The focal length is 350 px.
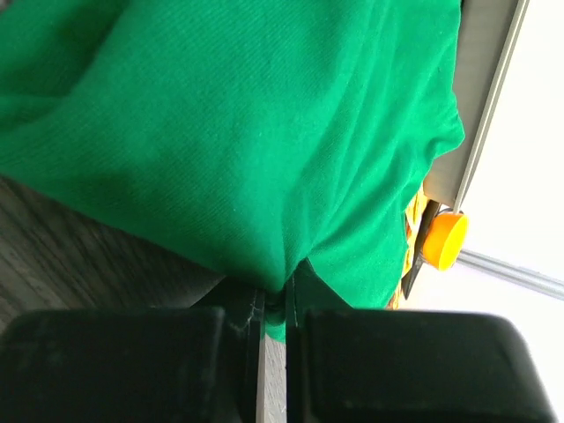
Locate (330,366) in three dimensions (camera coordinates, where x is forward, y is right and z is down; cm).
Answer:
(3.8, 0.5, 1.7)

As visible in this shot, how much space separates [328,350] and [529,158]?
787 mm

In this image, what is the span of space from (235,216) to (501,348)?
6.3 cm

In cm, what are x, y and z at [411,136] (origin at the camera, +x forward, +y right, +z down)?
(20.7, 7.7, -4.5)

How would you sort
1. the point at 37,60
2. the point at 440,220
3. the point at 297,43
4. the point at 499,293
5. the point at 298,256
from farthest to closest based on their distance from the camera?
the point at 499,293
the point at 440,220
the point at 298,256
the point at 297,43
the point at 37,60

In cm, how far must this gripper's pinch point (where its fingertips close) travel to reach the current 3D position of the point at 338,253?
3.1

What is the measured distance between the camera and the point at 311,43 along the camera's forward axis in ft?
0.308

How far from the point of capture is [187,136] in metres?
0.072

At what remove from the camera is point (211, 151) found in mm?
76

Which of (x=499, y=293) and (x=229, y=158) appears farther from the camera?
(x=499, y=293)

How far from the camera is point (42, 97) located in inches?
2.52

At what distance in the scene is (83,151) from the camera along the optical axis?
0.063m

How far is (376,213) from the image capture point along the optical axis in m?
0.179

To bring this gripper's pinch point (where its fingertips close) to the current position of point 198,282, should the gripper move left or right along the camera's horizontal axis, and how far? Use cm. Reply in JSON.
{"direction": "left", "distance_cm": 2.8}

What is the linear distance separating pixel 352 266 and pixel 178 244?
4.23 inches

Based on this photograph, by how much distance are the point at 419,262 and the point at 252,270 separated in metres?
0.653

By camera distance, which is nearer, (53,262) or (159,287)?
(53,262)

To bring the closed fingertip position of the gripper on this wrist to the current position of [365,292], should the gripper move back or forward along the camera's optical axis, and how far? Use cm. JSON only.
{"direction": "forward", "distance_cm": 3.4}

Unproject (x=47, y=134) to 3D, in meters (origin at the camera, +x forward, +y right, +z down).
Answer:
(0.061, -0.042, -0.014)

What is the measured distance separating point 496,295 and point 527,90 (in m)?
0.456

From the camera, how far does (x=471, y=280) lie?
2.721 ft

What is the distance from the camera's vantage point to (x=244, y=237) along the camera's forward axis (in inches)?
3.48

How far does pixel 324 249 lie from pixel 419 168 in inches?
4.23

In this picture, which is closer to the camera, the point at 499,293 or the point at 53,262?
the point at 53,262

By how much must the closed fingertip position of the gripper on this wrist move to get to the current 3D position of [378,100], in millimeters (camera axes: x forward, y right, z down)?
(5, 46, -68)

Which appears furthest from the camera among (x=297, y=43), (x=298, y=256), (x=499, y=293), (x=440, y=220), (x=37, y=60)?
(x=499, y=293)

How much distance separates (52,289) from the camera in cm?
7.7
